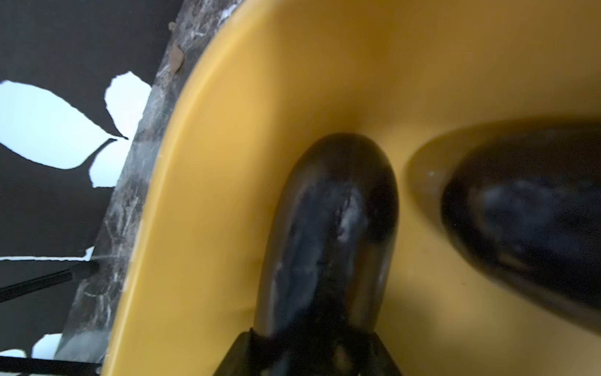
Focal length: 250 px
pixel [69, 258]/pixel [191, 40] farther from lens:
pixel [69, 258]
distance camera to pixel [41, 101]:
24.3 cm
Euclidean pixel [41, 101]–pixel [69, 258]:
19.4 cm
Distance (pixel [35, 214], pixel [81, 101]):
13.4 cm
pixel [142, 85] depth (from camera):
28.8 cm
